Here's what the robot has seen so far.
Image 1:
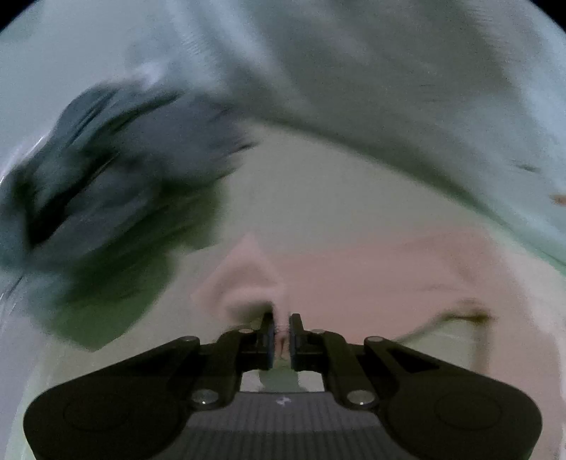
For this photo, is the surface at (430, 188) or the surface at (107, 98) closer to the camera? the surface at (107, 98)
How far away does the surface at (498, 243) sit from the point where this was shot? approx. 368 mm
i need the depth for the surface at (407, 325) approx. 244 mm
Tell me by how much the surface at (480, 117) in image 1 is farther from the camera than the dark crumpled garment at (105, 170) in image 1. approx. 78 mm
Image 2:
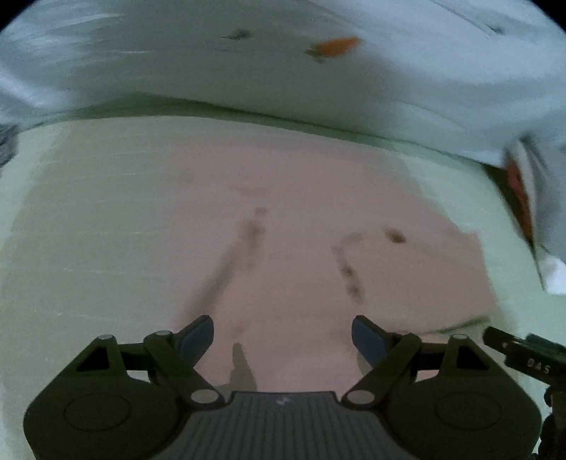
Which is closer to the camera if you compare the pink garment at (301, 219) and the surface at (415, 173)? the pink garment at (301, 219)
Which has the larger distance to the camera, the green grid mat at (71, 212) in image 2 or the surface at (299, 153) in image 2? the surface at (299, 153) in image 2
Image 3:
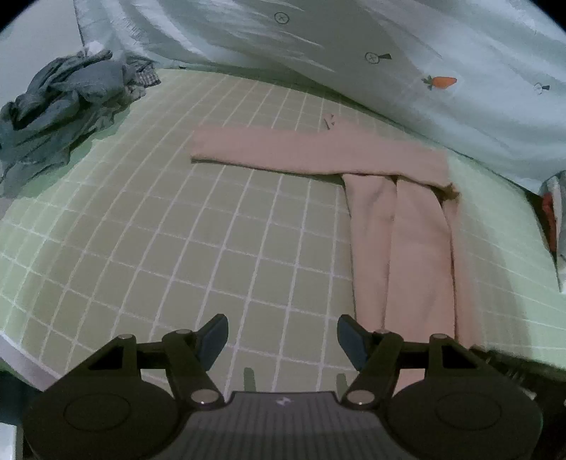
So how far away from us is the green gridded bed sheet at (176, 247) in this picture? approx. 252 mm
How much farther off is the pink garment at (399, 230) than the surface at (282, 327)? approx. 84 mm
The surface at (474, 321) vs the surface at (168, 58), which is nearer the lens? the surface at (474, 321)
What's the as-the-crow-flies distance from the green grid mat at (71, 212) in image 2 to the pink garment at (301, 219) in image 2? approx. 268 mm
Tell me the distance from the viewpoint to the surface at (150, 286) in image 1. approx. 229 mm
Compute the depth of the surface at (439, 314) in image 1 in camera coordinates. approx. 257 mm
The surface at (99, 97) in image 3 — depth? approx. 278 mm
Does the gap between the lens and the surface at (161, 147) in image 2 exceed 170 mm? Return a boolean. true
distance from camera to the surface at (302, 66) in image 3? approx. 442 mm
